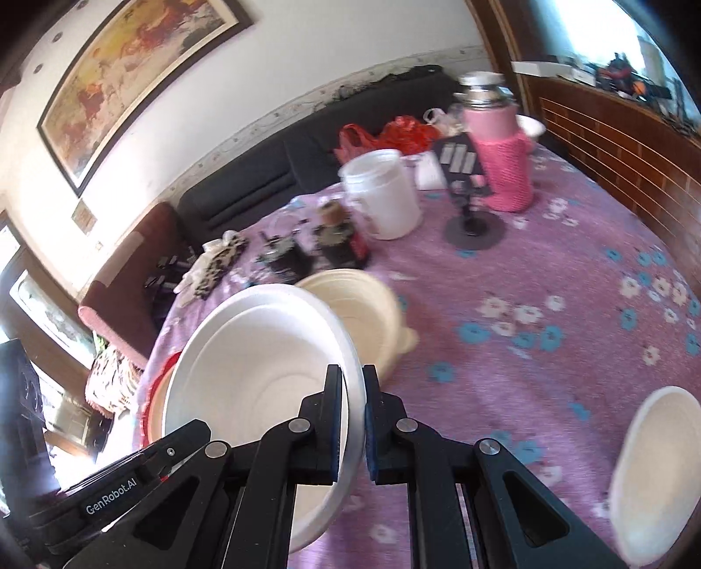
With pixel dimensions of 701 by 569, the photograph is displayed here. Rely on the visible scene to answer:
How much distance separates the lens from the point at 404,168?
0.310 metres

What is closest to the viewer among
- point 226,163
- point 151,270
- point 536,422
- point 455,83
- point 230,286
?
point 536,422

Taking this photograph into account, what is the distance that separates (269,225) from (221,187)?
1051mm

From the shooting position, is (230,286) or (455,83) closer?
(230,286)

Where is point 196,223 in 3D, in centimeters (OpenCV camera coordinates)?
(-91.1, -48.6, 141.3)

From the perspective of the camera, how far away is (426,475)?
0.054 m

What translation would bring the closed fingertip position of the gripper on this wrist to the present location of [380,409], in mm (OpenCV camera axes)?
(10, -1, -44)

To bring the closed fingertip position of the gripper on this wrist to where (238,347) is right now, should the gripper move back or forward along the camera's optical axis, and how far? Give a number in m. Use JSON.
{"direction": "forward", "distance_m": 0.042}

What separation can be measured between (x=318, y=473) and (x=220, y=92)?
179.1 centimetres

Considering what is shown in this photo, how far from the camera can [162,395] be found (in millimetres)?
285

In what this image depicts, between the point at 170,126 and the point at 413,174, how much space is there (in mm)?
1678

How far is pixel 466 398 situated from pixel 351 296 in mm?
156

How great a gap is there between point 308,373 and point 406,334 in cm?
8.9

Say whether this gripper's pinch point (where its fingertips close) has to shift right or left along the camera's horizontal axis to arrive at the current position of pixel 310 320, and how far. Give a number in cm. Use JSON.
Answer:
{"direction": "left", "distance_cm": 1.9}

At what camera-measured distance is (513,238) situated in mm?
273

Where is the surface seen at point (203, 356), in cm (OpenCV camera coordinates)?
(-10.0, 3.8, 16.8)

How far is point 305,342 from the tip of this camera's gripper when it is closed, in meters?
0.039

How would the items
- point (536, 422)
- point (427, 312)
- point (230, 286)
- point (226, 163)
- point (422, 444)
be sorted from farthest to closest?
point (226, 163), point (230, 286), point (427, 312), point (536, 422), point (422, 444)

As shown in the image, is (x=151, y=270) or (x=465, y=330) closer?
(x=465, y=330)

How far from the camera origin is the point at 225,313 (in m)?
0.163

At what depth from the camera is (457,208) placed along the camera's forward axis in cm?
35.0

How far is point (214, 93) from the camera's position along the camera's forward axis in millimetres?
1082

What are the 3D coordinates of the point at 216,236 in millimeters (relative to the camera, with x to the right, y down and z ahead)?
(-766, -393, 1430)

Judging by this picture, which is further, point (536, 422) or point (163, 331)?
point (163, 331)

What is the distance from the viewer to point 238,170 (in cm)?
129.7

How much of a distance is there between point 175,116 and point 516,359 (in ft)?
6.398

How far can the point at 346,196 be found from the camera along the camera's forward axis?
482mm
